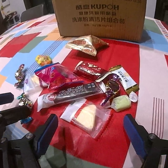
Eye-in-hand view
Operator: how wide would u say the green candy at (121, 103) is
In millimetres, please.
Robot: 20 mm
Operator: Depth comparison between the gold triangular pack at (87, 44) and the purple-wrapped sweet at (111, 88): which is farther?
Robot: the gold triangular pack
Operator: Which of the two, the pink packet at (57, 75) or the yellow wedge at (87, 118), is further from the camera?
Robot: the pink packet
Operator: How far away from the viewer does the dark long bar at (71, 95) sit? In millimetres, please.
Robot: 140 mm
